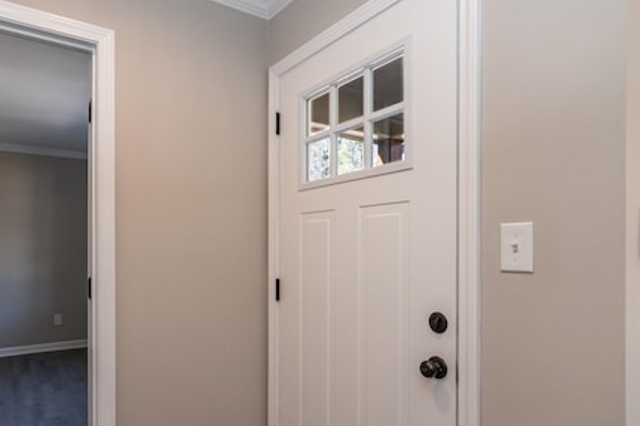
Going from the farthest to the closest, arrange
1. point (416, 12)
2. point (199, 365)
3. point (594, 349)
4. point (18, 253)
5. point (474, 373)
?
point (18, 253)
point (199, 365)
point (416, 12)
point (474, 373)
point (594, 349)

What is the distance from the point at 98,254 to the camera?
4.71 feet

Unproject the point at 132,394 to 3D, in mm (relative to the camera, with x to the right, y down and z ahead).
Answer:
(-784, 756, 1477)

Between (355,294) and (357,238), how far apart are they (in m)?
0.22

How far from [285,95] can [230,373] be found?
1.35 m

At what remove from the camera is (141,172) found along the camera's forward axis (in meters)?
1.59

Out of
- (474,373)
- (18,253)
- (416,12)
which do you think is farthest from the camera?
(18,253)

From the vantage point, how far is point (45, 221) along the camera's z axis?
4.42 metres

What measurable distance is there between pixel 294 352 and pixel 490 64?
1317 millimetres

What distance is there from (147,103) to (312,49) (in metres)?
0.74

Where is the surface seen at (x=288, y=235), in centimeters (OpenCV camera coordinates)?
(-16, 11, 184)

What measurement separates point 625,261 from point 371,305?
724 millimetres

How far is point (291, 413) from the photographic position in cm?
175

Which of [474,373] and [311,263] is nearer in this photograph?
[474,373]

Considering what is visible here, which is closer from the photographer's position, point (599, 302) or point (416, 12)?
point (599, 302)

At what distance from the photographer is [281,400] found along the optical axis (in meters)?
1.81

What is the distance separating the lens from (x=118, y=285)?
148 cm

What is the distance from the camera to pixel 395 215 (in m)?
1.40

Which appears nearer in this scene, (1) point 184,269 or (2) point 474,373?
(2) point 474,373

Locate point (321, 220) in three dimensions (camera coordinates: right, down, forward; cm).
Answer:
(-1, 4, 168)

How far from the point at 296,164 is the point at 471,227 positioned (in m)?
0.88

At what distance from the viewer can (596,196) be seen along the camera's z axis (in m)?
1.00

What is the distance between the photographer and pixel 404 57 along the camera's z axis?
1.41m
